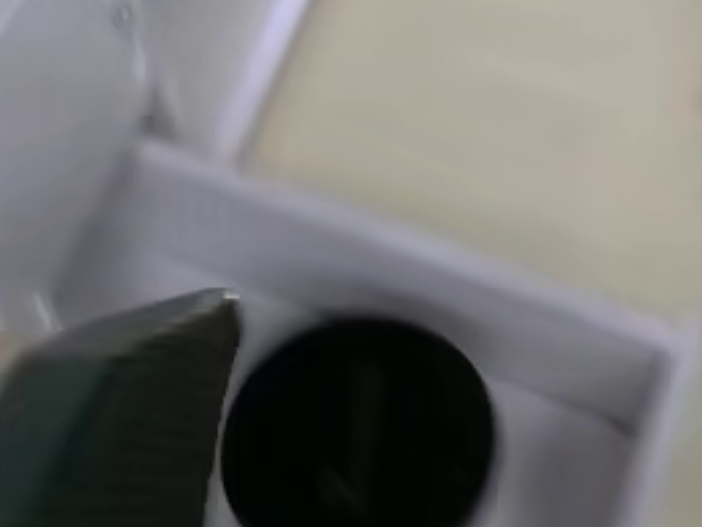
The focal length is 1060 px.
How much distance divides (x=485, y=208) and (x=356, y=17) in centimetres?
7.8

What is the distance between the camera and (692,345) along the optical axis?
189 mm

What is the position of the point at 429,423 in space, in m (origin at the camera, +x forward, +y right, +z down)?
(0.193, 0.014, 0.029)

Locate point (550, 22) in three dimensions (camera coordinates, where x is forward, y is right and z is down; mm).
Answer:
(307, 58, -71)

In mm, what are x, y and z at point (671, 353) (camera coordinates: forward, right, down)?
(190, 59, 16)

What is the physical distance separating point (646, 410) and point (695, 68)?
0.127 metres

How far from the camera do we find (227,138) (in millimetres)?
266

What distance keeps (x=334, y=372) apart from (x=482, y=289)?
31mm

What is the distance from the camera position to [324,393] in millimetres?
196

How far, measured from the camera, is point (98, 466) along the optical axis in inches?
2.82

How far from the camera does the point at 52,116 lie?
0.551ft

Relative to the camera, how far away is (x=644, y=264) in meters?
0.258

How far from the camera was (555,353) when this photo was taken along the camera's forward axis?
0.207m

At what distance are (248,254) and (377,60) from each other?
10.6cm

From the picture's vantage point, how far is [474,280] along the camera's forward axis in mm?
197

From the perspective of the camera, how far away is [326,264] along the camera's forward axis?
0.211m

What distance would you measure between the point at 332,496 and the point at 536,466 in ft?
0.180

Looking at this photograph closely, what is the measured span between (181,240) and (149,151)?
26 mm
